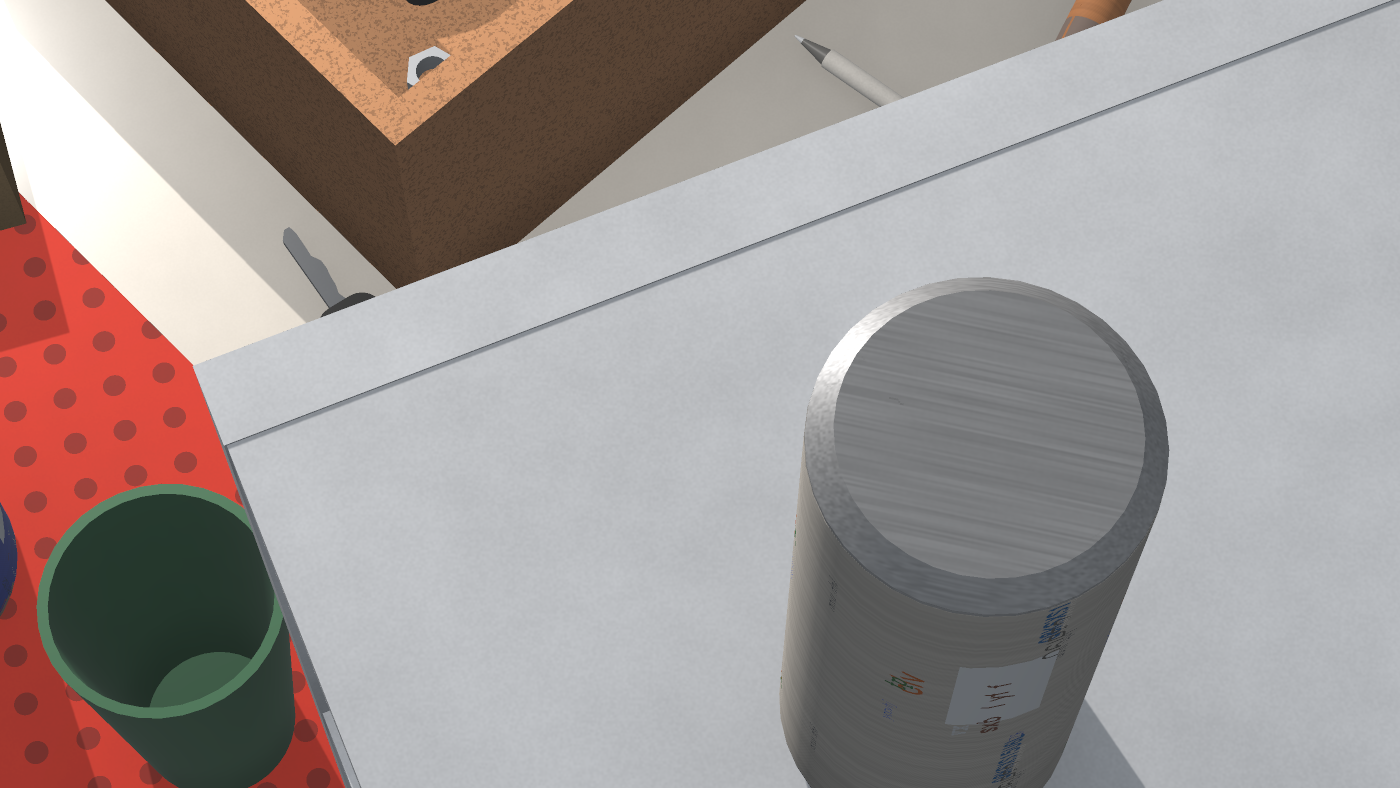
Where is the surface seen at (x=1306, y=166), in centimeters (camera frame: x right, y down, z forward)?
(12.0, -4.5, 61.7)

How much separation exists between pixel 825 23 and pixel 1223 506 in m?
0.48

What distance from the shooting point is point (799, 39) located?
3.394ft

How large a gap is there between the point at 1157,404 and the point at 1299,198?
0.17 metres

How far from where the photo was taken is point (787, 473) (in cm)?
59.0

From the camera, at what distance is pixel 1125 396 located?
0.45m

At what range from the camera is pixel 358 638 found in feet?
1.89

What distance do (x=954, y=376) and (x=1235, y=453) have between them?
0.15 metres

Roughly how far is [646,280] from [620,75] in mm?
376

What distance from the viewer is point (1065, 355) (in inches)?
17.86

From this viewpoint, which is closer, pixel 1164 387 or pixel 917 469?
pixel 917 469

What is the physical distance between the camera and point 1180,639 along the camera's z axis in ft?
1.90

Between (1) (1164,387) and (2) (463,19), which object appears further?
(2) (463,19)

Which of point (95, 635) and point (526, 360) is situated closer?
point (526, 360)

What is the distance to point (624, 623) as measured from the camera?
0.58 metres

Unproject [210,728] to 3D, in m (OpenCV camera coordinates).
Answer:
(-0.134, 0.092, 0.854)

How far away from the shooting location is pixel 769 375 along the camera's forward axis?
23.55 inches
